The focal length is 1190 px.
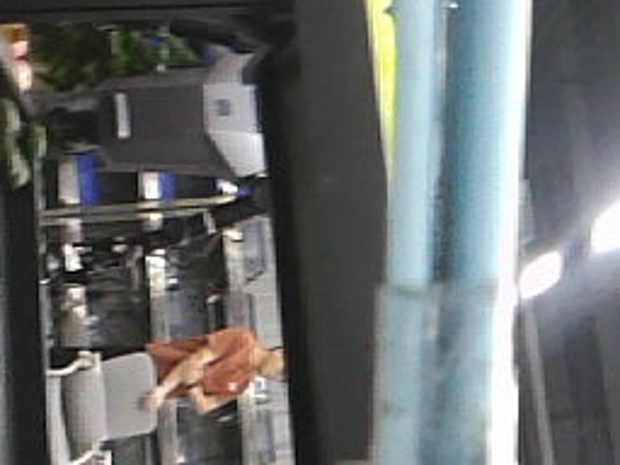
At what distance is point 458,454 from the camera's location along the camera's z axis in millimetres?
94

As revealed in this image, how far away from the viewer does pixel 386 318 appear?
0.092m

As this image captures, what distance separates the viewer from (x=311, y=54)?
5.340 ft

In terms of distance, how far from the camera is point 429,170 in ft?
0.307

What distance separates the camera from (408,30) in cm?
9.3
